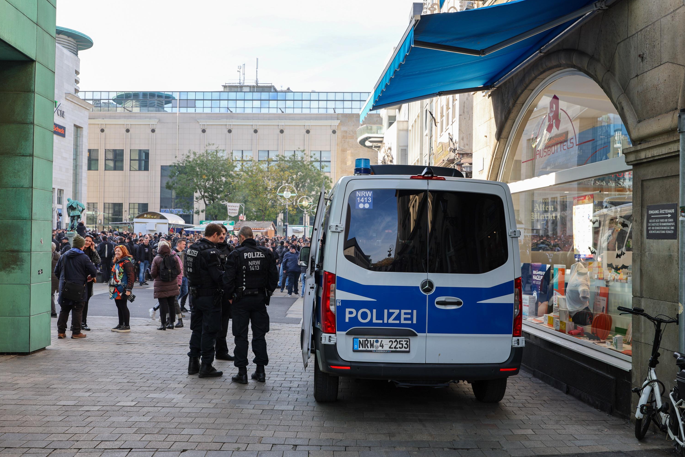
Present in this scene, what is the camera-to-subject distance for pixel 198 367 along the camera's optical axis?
7670 mm

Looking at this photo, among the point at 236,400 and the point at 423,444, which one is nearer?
the point at 423,444

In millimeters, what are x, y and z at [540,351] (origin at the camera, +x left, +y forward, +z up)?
(-2632, 7926, -1635)

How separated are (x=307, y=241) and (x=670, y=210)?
80.9ft

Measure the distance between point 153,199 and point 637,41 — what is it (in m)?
70.0

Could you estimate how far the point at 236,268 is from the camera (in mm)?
7072

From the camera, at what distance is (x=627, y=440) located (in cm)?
524

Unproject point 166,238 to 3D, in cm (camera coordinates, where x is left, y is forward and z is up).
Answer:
(748, 2542, -44)

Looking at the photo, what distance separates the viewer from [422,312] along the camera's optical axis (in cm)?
554

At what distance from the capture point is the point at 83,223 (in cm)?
2275

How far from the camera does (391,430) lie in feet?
17.8

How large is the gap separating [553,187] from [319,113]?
7133 centimetres

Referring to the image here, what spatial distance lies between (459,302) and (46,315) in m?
6.24

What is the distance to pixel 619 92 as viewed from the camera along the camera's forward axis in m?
6.17

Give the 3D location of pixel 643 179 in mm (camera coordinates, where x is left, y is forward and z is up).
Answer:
(-2937, 5828, 482)

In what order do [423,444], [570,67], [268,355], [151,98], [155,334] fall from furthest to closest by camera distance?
[151,98]
[155,334]
[268,355]
[570,67]
[423,444]

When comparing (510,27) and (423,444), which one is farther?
(510,27)

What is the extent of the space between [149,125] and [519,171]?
66837 mm

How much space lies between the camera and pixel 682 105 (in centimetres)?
514

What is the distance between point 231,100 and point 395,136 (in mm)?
38487

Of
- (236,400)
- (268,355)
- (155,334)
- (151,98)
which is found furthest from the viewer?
(151,98)

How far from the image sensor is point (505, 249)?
18.8ft
